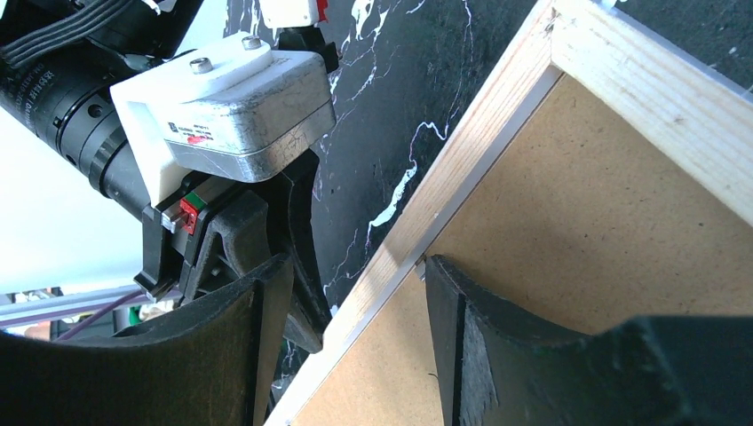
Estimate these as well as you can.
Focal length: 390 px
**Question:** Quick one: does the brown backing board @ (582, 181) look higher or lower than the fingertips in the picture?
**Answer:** higher

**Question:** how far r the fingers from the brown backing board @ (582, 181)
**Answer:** 8.3 cm

